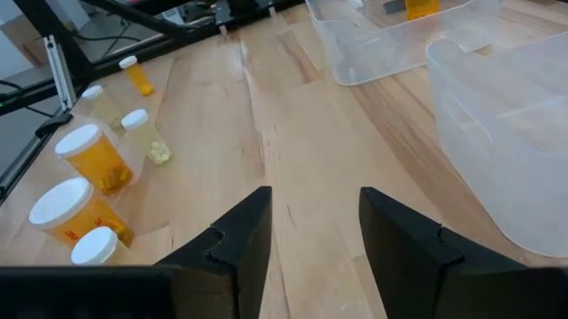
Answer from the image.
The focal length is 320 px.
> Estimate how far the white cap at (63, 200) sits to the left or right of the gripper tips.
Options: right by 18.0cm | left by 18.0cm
left by 18.0cm
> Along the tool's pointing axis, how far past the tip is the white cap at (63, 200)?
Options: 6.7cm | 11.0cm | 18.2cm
11.0cm
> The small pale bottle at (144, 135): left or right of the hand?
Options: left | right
left
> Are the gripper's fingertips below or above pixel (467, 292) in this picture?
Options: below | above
above
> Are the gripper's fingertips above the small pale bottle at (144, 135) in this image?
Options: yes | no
no
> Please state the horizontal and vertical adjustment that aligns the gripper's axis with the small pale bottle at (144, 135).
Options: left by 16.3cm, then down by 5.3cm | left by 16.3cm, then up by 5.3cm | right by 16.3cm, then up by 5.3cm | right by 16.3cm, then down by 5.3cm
left by 16.3cm, then down by 5.3cm
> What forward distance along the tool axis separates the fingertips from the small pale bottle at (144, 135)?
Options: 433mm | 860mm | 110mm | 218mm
218mm
